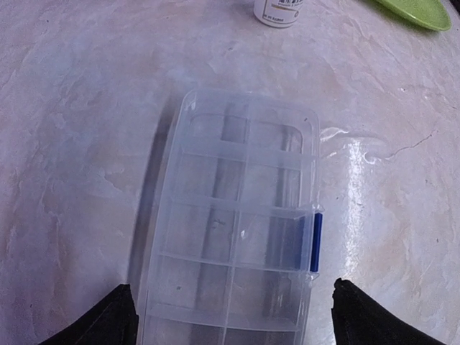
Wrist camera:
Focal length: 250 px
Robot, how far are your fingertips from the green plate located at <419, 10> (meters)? 0.333
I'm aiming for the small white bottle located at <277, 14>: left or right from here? right
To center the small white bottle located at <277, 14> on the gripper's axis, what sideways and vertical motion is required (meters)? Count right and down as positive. (0.031, -0.119)
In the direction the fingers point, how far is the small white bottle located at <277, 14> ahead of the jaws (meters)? 0.118
